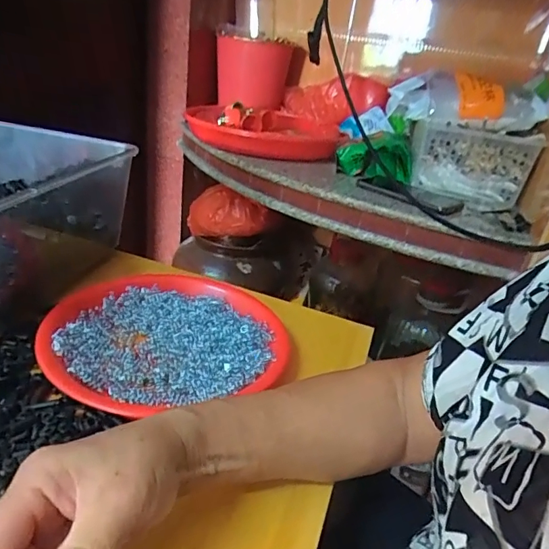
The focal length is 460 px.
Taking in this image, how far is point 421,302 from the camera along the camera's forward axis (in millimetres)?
1046

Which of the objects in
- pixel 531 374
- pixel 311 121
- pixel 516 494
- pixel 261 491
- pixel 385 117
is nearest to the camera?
pixel 516 494

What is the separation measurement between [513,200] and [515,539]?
0.726 metres

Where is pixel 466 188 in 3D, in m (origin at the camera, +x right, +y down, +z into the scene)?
(0.336, -0.151, 0.810)

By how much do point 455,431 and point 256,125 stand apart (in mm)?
897

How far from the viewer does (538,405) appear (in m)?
0.217

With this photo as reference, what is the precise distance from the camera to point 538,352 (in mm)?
229

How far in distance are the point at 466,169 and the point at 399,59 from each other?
154.3cm

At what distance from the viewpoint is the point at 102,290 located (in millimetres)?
504

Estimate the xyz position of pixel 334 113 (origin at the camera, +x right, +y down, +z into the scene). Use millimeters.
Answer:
(146, -392, 1122)

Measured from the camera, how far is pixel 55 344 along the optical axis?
0.393m

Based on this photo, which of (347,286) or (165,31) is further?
(347,286)

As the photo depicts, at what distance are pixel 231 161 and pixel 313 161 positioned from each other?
0.546ft

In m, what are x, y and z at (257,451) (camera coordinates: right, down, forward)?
(-0.011, 0.115, 0.294)

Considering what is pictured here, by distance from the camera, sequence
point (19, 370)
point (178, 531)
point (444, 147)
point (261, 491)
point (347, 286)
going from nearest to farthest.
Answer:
point (178, 531) → point (261, 491) → point (19, 370) → point (444, 147) → point (347, 286)

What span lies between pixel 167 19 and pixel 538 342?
105.4cm

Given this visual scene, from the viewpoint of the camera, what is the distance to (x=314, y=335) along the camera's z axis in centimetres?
54.3

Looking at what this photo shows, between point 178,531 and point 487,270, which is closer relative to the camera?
point 178,531

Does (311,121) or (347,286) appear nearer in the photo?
(311,121)

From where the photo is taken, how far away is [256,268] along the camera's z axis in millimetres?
1174

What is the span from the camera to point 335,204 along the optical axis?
2.472ft

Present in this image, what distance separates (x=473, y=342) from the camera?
293mm

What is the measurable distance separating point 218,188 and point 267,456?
897mm
